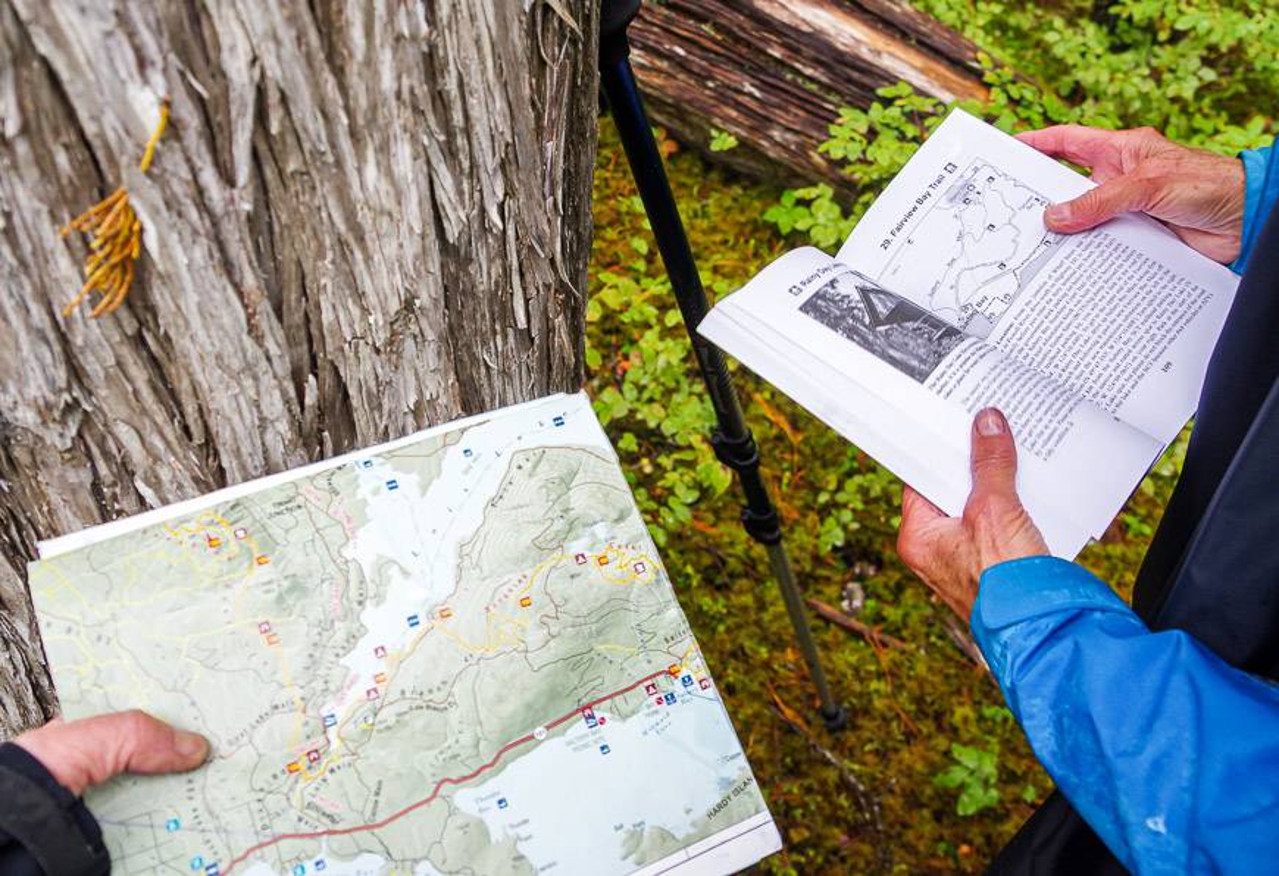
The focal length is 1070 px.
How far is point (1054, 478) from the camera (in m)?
0.550
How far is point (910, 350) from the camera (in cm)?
57.0
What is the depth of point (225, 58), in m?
0.372
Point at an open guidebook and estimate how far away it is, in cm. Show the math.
Position in the image: (991, 331)
Edges: (718, 304), (1203, 371)
Size in the image = √((1203 - 718)² + (371 - 304)²) = 490 px
Real size ≈ 26.6 cm
Distance from the camera = focal length × real size / size in the image = 1070 × 26.6 / 490 = 58.1 cm
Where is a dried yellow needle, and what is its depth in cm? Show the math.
Position in the image: (112, 240)
Edges: (91, 313), (165, 99)
Size in the image = √((165 - 91)² + (313 - 99)²) = 226 px
Real size ≈ 8.4 cm
Distance from the camera = focal length × real size / size in the image = 1070 × 8.4 / 226 = 39.8 cm
